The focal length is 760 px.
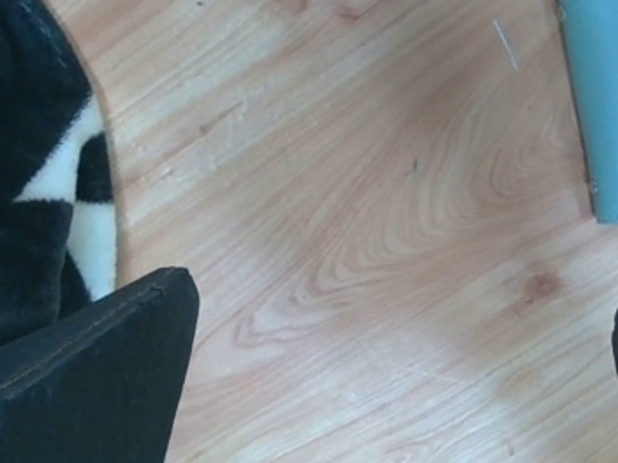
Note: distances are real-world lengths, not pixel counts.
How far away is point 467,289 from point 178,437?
14.2 centimetres

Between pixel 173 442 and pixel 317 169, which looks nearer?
pixel 317 169

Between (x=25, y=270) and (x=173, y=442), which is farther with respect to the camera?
(x=173, y=442)

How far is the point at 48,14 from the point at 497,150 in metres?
0.190

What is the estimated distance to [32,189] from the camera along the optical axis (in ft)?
0.899

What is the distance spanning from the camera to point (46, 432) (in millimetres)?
106

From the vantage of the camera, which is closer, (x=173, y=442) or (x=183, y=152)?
(x=183, y=152)

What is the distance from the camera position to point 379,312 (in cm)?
32.8

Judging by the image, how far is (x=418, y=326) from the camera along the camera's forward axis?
0.327 meters

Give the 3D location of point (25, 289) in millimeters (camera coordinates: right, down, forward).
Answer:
(-93, 19, 263)

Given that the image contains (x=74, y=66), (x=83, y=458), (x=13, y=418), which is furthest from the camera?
(x=74, y=66)

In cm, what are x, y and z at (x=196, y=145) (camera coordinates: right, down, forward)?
(-4.6, -3.6, 32.2)

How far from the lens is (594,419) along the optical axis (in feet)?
1.075

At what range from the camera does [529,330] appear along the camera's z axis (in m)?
0.323

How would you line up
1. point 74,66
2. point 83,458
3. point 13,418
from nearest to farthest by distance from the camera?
point 13,418
point 83,458
point 74,66

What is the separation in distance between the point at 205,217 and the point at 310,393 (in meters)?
0.089

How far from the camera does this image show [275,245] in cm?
32.7

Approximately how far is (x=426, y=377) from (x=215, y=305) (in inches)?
3.80

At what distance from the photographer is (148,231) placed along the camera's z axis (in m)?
0.330

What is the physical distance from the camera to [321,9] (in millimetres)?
309

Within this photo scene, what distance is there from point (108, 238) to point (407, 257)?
0.401 ft

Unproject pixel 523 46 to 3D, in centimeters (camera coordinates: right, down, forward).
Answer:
(8.9, -7.6, 30.4)

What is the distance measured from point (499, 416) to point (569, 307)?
0.189ft
